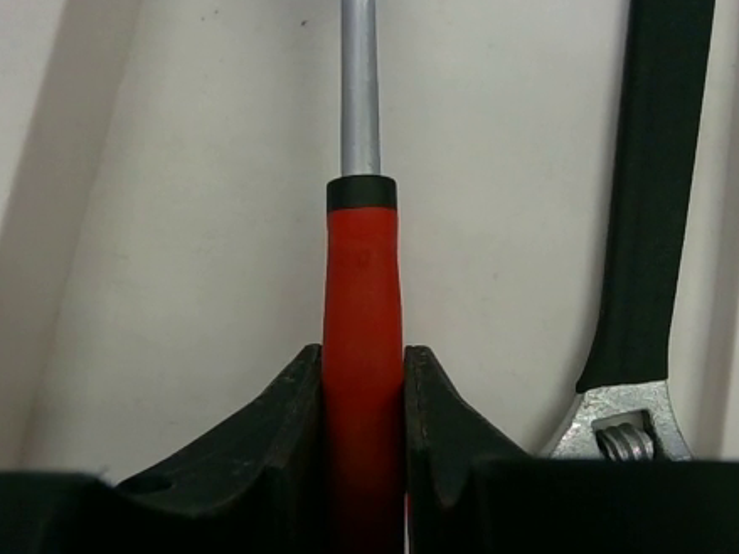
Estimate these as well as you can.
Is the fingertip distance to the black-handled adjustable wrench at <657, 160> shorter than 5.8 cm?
no

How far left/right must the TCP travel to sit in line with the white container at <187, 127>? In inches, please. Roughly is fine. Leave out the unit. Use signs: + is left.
2

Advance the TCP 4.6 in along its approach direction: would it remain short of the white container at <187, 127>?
no

